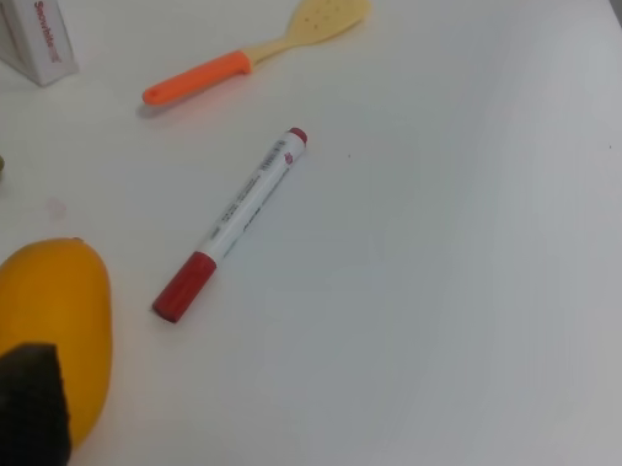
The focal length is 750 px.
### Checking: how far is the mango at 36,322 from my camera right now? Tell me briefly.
Roughly 13.1 in from the viewpoint.

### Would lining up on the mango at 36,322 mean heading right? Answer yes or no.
no

